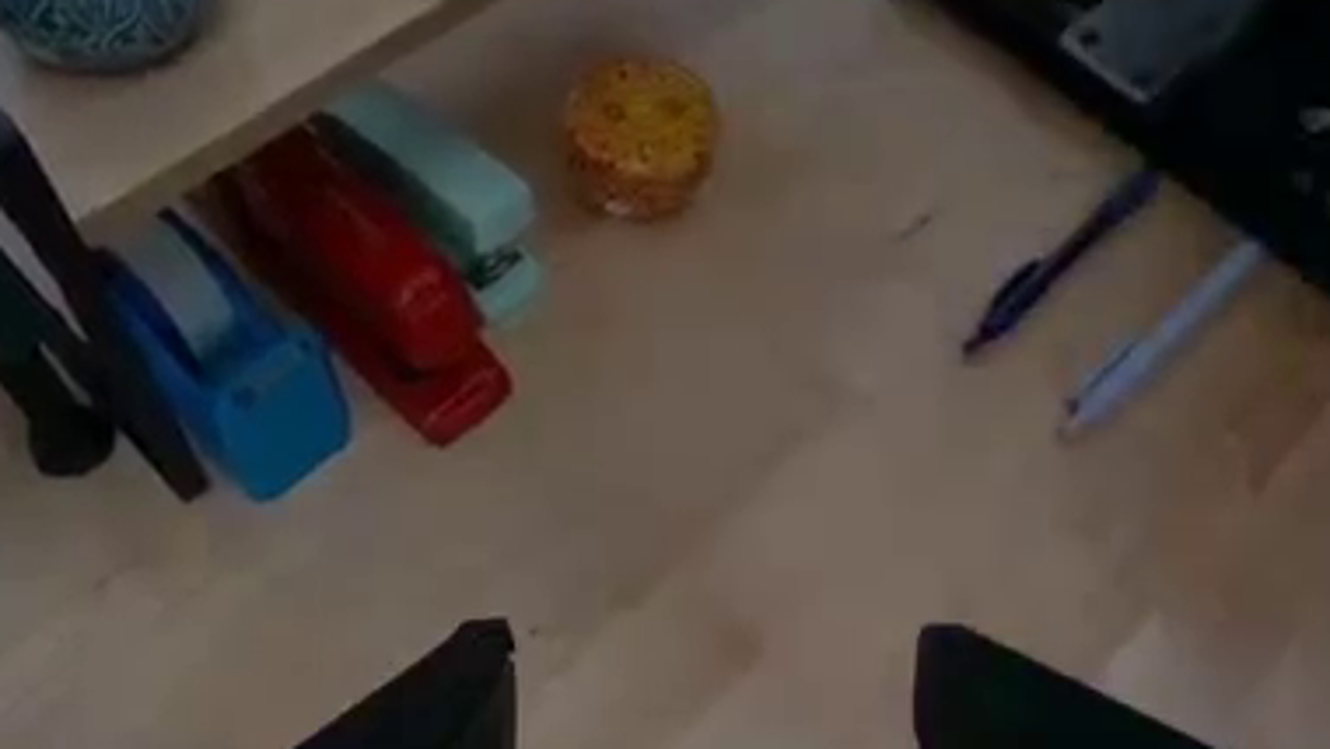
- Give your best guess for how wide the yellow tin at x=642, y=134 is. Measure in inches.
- 2.4 inches
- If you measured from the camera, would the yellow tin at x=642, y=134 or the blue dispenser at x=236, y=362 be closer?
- the blue dispenser
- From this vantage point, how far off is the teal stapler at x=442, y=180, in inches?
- 16.4 inches
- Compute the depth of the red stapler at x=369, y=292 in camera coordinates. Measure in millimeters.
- 392 millimeters
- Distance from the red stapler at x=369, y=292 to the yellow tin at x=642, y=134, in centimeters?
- 13.7 centimeters
